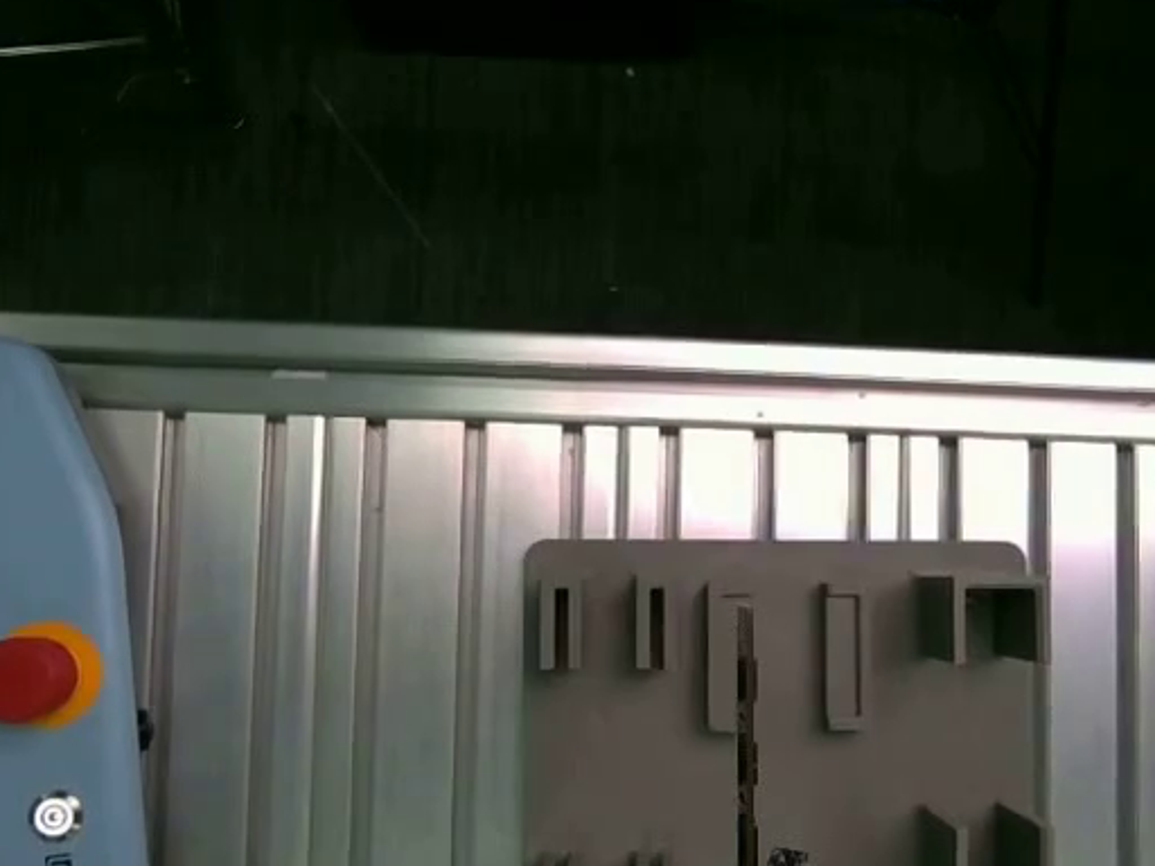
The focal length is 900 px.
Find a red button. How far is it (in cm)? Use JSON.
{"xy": [25, 677], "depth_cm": 29.2}
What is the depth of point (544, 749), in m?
0.351
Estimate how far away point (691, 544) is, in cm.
35.9
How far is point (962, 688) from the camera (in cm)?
36.7
